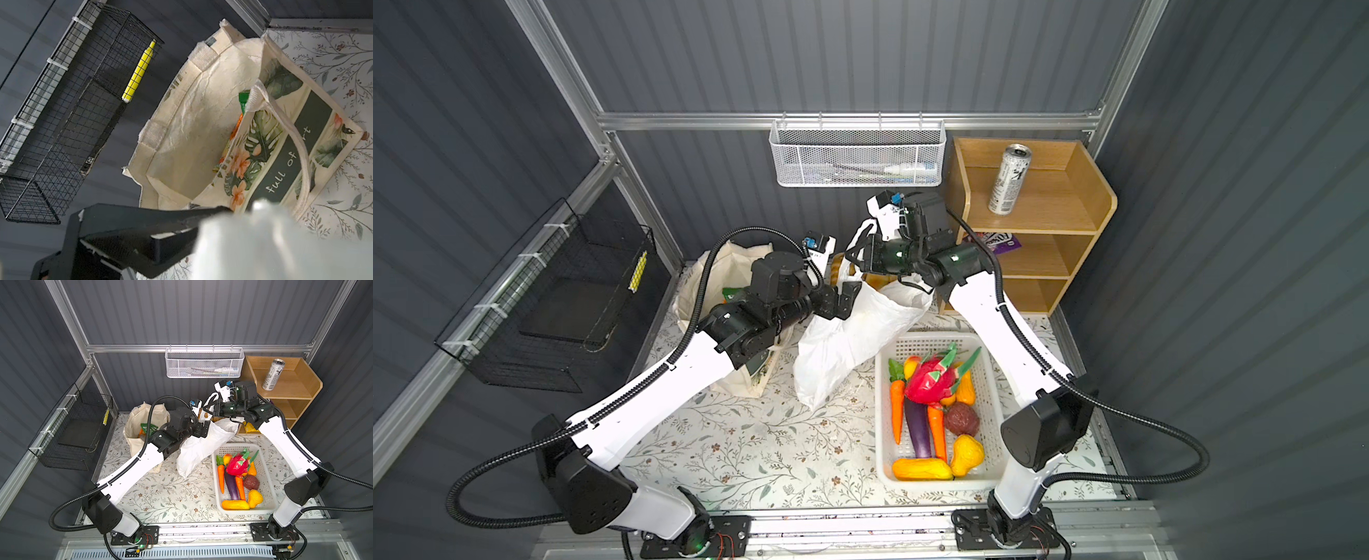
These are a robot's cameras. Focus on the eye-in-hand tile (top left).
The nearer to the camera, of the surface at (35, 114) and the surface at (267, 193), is the surface at (267, 193).
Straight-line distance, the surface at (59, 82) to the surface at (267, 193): 0.459 m.
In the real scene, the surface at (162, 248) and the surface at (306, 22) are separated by 0.629 m, point to point.
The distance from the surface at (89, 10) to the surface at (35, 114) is 0.216 m.
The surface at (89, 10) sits 0.588 m from the camera.
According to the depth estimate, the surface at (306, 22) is 0.631 m from the camera.
